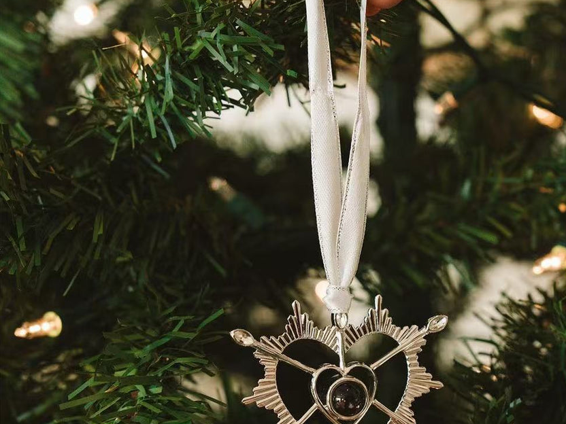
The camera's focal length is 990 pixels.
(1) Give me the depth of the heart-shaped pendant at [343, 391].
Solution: 36.5 cm
